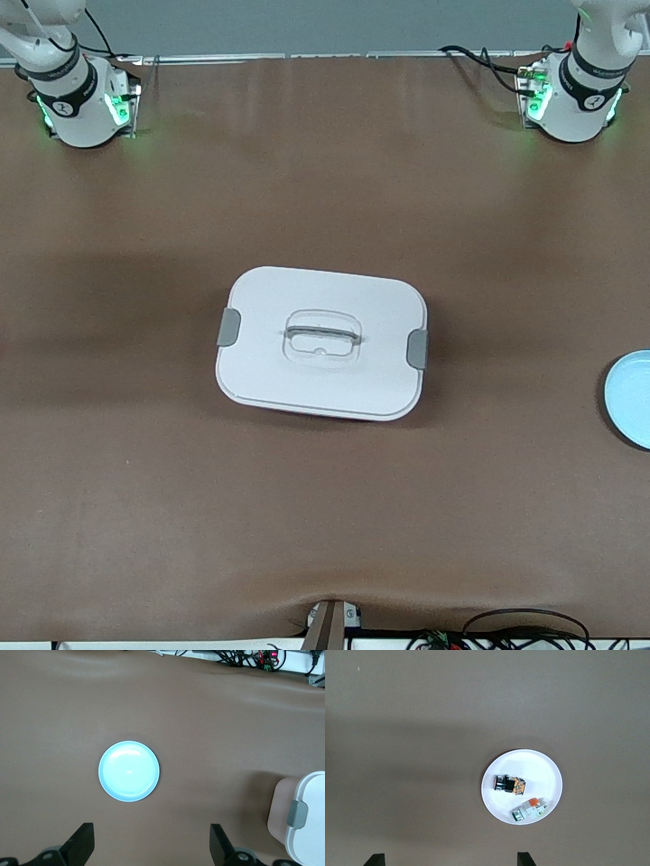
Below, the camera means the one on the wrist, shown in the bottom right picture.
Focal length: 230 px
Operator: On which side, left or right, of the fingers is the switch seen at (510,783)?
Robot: right
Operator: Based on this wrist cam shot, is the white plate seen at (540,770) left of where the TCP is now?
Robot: no
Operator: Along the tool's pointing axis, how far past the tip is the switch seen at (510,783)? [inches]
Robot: approximately 13.4 inches
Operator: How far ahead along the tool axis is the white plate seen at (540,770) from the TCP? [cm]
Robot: approximately 34.9 centimeters
